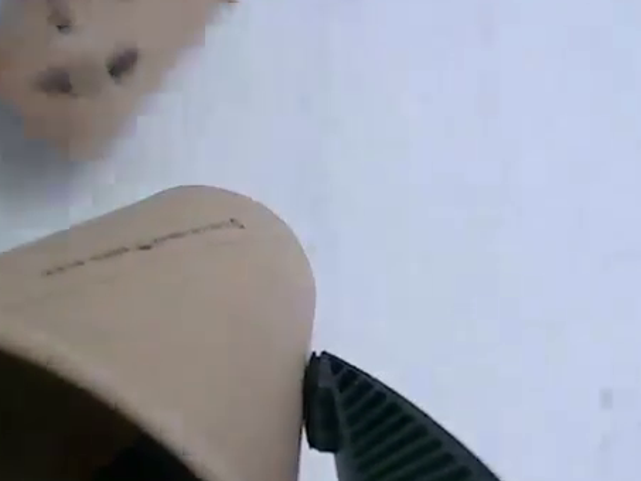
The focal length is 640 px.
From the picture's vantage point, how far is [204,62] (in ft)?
0.94

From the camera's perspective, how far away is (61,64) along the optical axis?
22.1 cm

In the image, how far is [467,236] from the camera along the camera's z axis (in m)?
0.31

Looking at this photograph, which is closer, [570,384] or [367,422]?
[367,422]

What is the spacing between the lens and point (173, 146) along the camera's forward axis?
0.28m

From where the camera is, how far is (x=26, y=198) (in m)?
0.27

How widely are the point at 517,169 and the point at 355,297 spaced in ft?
0.33

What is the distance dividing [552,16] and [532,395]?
0.18 meters

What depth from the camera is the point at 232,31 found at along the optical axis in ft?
0.94

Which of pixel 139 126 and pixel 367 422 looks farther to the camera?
pixel 139 126

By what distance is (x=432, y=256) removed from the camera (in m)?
0.31

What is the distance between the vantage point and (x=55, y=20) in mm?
220

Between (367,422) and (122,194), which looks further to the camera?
(122,194)

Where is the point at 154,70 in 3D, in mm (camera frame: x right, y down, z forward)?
(-58, -60, 231)

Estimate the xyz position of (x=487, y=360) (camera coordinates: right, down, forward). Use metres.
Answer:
(0.083, 0.059, 0.311)

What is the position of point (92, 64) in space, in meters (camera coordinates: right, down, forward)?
(-0.077, -0.060, 0.222)

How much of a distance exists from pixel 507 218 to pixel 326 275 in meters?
0.09

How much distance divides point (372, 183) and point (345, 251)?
34 mm

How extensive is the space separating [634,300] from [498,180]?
0.317ft

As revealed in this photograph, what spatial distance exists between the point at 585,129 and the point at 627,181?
1.39 inches

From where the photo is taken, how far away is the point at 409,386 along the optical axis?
0.30 m
